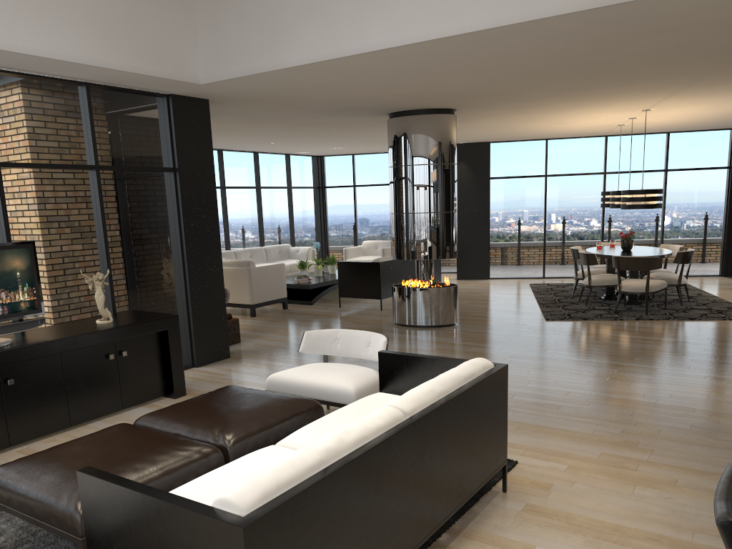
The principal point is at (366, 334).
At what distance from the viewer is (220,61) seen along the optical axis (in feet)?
18.1

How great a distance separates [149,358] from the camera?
5.41m

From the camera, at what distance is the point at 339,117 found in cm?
821

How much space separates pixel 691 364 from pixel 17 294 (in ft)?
19.3

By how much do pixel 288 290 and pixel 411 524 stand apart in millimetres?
8758

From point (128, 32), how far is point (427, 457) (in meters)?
4.34

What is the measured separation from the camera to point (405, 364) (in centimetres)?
374

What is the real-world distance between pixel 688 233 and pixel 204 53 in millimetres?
10075

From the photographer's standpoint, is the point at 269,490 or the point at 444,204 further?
the point at 444,204

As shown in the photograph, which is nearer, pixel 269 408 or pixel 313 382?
pixel 269 408

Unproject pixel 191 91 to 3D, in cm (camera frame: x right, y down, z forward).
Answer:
(-167, -233, 604)

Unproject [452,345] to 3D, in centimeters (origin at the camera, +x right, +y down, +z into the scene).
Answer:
(100, 12, 723)

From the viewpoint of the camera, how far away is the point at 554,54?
16.5ft

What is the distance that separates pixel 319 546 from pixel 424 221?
6347 mm

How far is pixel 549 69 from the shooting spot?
5621mm

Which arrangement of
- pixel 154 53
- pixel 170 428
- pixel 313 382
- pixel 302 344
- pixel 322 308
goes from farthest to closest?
pixel 322 308 > pixel 154 53 > pixel 302 344 > pixel 313 382 > pixel 170 428

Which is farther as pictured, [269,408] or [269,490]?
[269,408]

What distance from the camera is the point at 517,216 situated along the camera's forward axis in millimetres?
12742

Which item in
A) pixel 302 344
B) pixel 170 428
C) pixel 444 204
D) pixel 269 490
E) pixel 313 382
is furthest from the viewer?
pixel 444 204

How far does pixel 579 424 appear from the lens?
460cm

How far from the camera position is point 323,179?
571 inches

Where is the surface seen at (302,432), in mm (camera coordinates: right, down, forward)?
(-318, 489, 3177)

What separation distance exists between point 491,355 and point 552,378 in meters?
1.02
